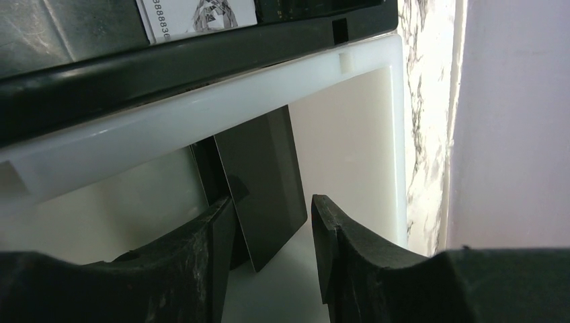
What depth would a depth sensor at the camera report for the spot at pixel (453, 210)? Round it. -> 42 centimeters
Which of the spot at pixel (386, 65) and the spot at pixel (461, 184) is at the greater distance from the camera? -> The spot at pixel (461, 184)
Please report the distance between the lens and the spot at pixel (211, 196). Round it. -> 15 centimeters
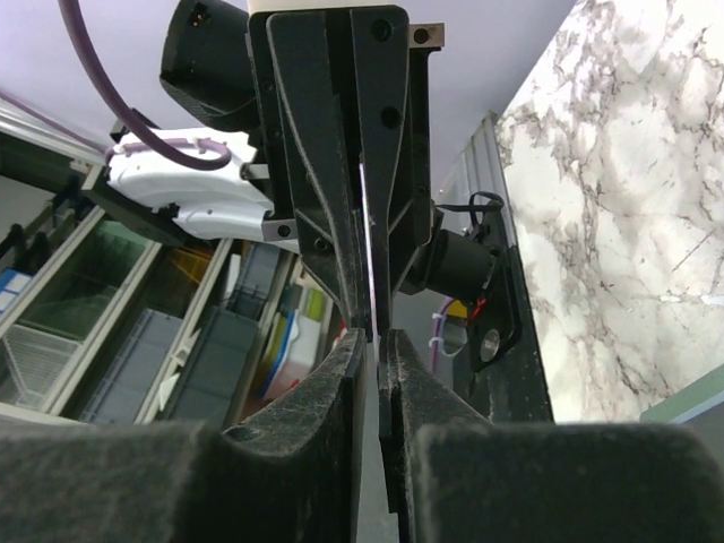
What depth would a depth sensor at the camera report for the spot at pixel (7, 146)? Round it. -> 267 centimeters
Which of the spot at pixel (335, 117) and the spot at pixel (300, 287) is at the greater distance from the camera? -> The spot at pixel (300, 287)
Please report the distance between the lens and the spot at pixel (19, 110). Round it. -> 73 centimeters
